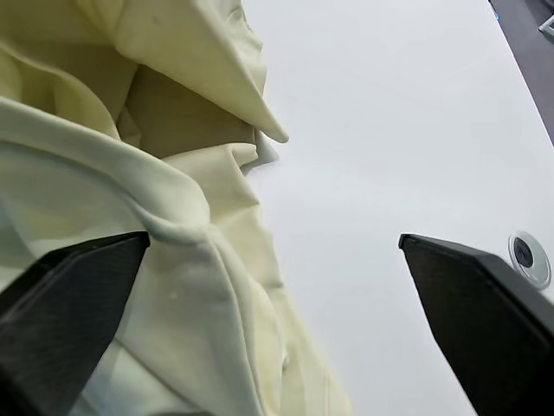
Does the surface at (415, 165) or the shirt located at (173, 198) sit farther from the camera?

surface at (415, 165)

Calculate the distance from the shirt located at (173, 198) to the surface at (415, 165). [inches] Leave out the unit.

9.3

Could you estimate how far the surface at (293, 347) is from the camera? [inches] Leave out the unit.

5.7

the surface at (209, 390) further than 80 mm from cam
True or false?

true

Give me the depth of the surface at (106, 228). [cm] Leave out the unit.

9.5

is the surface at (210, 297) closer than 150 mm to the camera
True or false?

true

